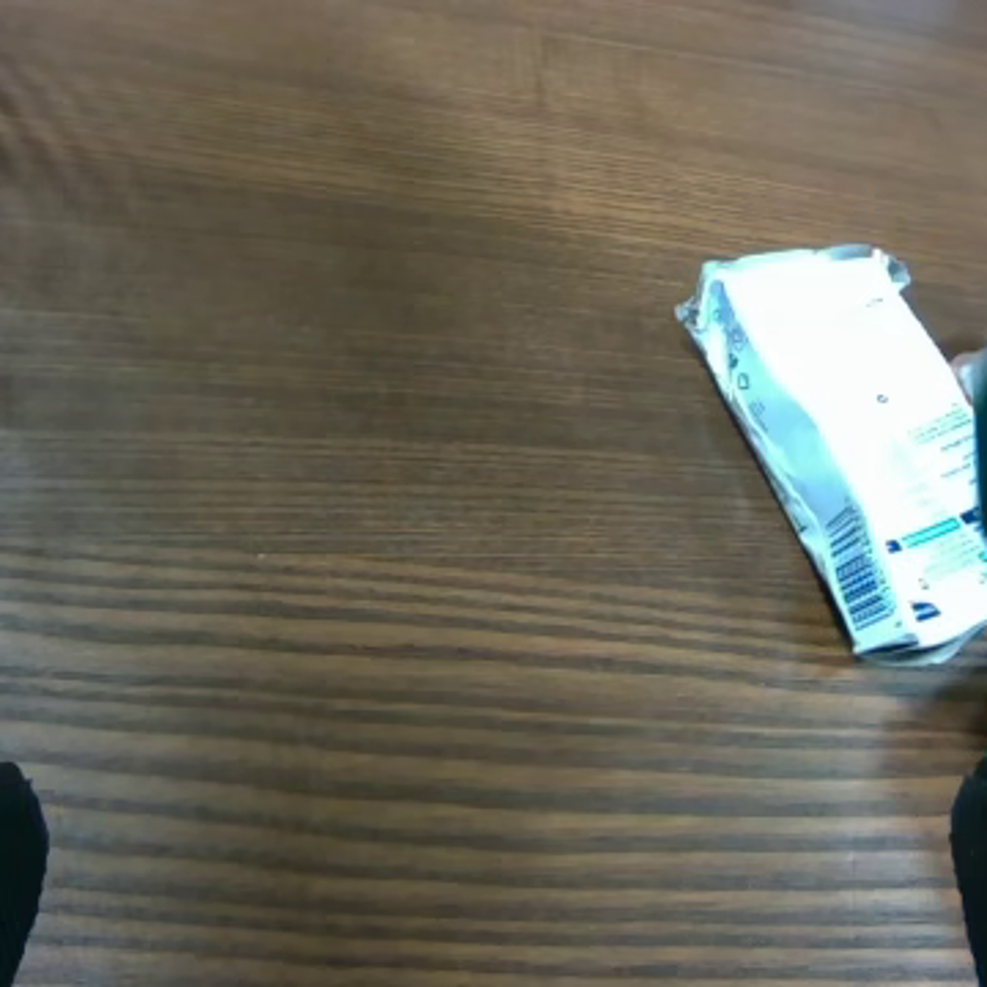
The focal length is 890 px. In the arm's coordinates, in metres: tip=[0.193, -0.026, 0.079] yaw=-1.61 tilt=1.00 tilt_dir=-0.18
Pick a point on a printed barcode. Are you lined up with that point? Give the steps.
Printed barcode: pixel (864, 593)
Where the gripper would land if lowered vertically: (392, 901)
Gap right in the picture: about 0.116 m
Gap up in the picture: about 0.075 m
Picture right, in the arm's axes = (cos(yaw), sin(yaw)) = (cos(-1.61), sin(-1.61)) = (-0.039, -0.999)
Picture up, in the arm's axes = (-sin(yaw), cos(yaw)) = (0.999, -0.039)
Move = gap right * picture right + gap up * picture up = 0.116 * (-0.039, -0.999) + 0.075 * (0.999, -0.039) = (0.070, -0.119) m
Goal = tip + move = (0.193, -0.026) + (0.070, -0.119) = (0.263, -0.145) m
Length of the move = sqrt(0.070^2 + (-0.119)^2) = 0.138 m
Lined up (within 0.02 m)? 0.138 >= 0.02, so no
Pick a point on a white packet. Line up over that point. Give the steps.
White packet: pixel (826, 366)
Where the gripper would land if lowered vertically: (392, 901)
Gap right in the picture: about 0.106 m
Gap up in the picture: about 0.134 m
Picture right, in the arm's axes = (cos(yaw), sin(yaw)) = (cos(-1.61), sin(-1.61)) = (-0.039, -0.999)
Picture up, in the arm's axes = (-sin(yaw), cos(yaw)) = (0.999, -0.039)
Move = gap right * picture right + gap up * picture up = 0.106 * (-0.039, -0.999) + 0.134 * (0.999, -0.039) = (0.130, -0.111) m
Goal = tip + move = (0.193, -0.026) + (0.130, -0.111) = (0.323, -0.137) m
Length of the move = sqrt(0.130^2 + (-0.111)^2) = 0.171 m
Lined up to begin with (within 0.02 m)? 0.171 >= 0.02, so no
